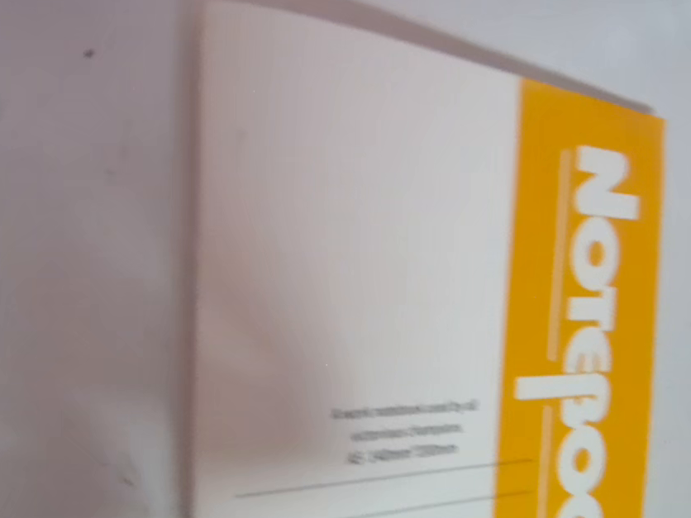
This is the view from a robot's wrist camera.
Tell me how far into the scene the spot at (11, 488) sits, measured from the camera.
0.096 metres

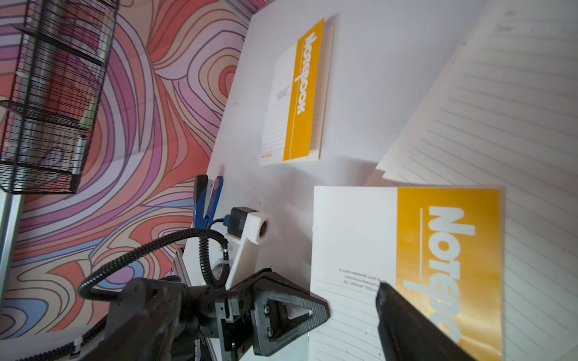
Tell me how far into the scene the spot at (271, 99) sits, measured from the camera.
0.398 metres

